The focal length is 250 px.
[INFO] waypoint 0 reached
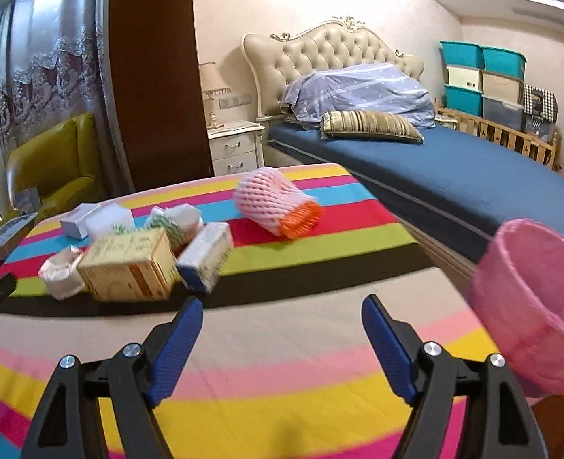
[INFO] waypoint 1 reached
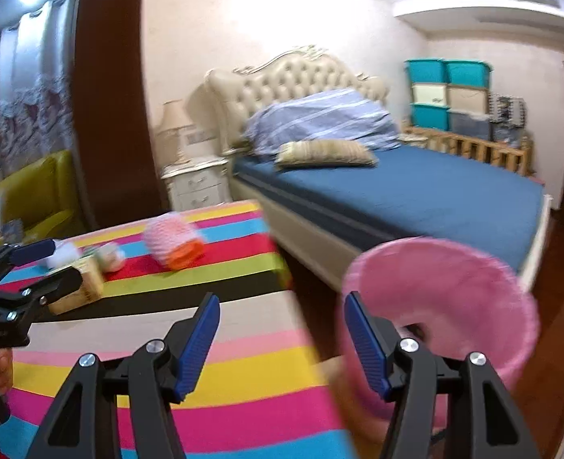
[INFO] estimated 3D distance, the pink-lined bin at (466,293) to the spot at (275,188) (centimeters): 118.2
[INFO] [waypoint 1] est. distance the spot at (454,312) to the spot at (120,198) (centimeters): 97.8
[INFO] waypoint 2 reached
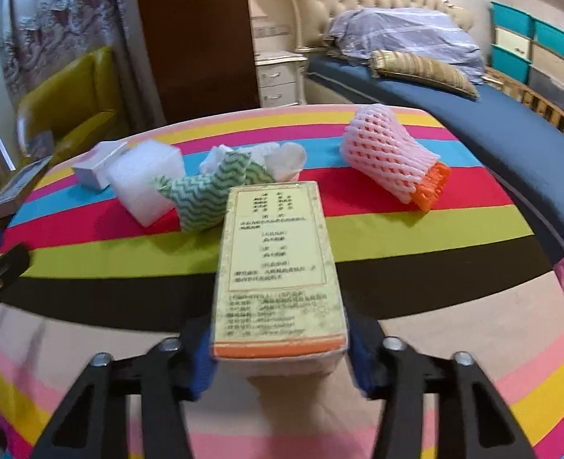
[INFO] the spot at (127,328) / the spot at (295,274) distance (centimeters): 13.0
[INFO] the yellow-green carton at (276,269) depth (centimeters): 10.5
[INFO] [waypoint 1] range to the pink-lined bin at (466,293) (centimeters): 28.0
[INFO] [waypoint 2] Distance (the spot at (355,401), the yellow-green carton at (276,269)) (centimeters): 8.4
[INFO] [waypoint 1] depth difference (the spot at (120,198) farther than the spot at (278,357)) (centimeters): 54.9
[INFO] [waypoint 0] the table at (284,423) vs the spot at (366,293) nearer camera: table at (284,423)
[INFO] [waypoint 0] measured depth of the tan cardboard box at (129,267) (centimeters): 19.3
